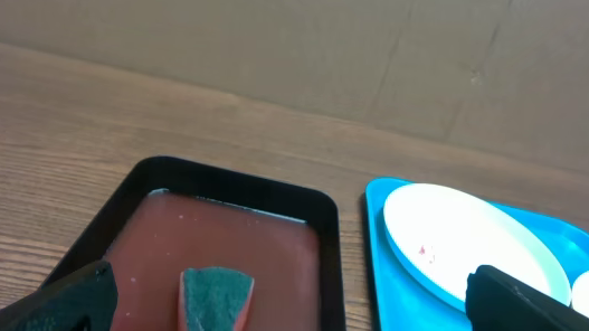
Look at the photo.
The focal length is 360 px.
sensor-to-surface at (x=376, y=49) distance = 579 mm
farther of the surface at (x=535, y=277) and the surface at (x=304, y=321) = the surface at (x=535, y=277)
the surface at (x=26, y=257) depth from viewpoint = 266 mm
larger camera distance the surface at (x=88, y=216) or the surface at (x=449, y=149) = the surface at (x=449, y=149)
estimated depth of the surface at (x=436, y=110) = 631 mm
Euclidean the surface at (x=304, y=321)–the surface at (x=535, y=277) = 259 mm
